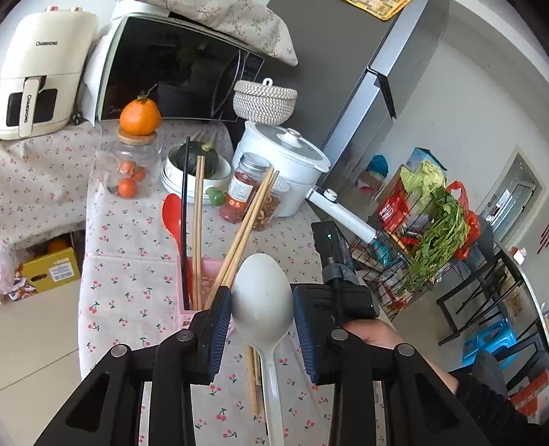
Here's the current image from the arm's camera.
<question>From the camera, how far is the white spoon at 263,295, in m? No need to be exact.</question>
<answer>0.11</answer>
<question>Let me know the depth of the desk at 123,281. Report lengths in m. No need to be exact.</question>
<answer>0.26</answer>
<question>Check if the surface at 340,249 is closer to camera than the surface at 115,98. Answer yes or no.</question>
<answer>yes</answer>
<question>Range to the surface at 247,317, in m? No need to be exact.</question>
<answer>0.11</answer>
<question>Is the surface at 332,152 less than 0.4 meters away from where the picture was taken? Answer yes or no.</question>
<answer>no</answer>
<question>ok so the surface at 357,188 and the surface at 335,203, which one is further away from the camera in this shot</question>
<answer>surface at 357,188</answer>
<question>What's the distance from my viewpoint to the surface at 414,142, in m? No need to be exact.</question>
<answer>2.41</answer>
